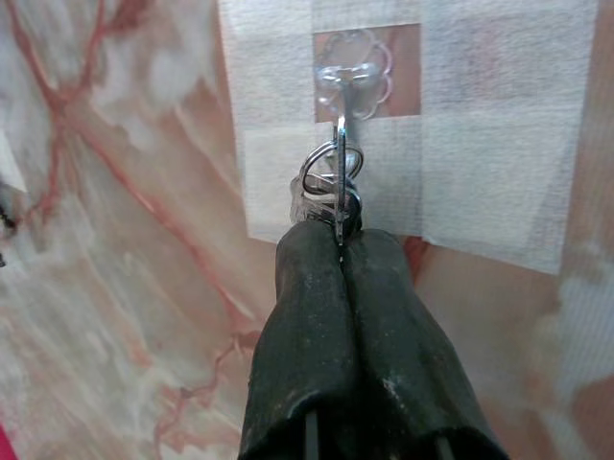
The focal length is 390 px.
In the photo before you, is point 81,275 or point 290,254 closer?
point 290,254

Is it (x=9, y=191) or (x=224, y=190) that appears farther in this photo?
(x=9, y=191)

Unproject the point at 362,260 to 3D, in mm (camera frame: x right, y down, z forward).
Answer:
(11, 7, 89)

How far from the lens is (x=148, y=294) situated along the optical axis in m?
0.217

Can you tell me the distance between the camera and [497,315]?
0.356ft

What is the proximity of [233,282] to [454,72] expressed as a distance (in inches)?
4.72

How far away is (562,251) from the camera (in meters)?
0.094

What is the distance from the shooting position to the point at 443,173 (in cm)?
10.2

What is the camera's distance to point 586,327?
97 mm

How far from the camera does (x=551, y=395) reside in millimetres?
109

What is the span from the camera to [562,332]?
10.1cm

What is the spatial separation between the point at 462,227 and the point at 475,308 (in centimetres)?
2.5

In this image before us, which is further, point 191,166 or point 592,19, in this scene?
point 191,166

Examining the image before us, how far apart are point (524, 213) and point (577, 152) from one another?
0.017m

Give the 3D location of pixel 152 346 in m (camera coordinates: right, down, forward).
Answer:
(-0.099, 0.071, 0.237)

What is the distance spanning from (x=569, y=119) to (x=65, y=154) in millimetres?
235

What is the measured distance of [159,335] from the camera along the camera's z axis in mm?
227
